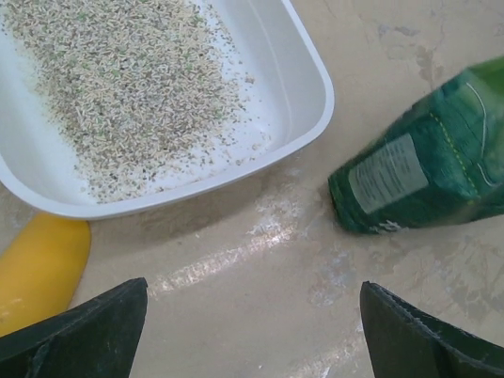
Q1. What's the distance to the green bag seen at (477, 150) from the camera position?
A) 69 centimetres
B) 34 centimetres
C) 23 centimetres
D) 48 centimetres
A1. C

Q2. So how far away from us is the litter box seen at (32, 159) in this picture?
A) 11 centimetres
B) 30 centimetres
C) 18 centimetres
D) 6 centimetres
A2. B

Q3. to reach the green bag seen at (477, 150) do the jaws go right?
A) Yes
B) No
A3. A

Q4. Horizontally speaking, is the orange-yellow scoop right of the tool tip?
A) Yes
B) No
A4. B

